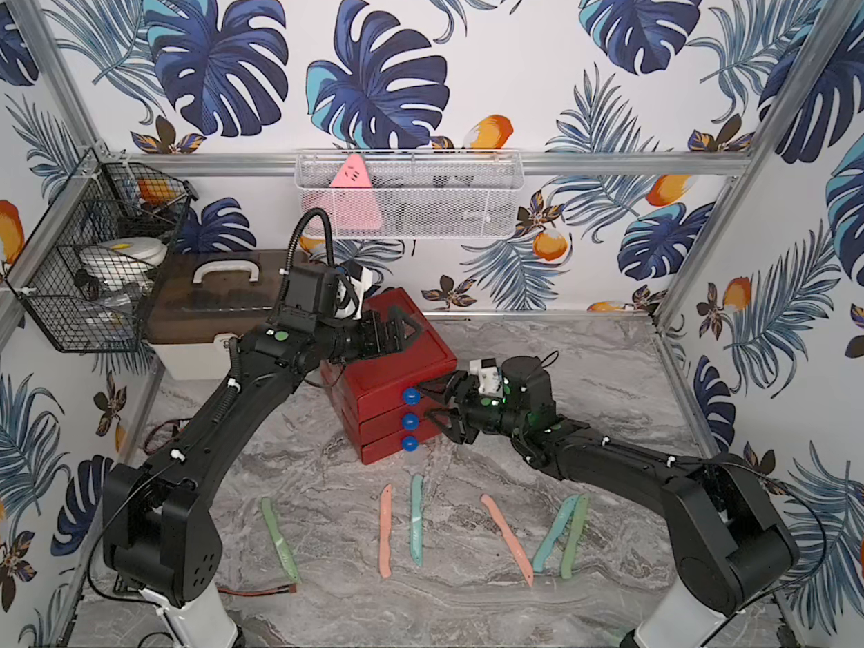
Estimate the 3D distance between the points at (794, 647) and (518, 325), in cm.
76.8
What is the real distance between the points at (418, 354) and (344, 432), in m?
0.254
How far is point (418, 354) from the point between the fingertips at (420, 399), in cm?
7.6
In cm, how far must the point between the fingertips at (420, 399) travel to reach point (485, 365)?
12.8
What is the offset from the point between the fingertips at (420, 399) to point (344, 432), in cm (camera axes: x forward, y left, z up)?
15.3, 14.1, -7.3
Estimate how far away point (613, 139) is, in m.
0.935
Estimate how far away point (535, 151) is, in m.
0.951
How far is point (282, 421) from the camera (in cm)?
105.3
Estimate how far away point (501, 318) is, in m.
1.274
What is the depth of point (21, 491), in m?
0.770
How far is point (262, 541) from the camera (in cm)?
89.7
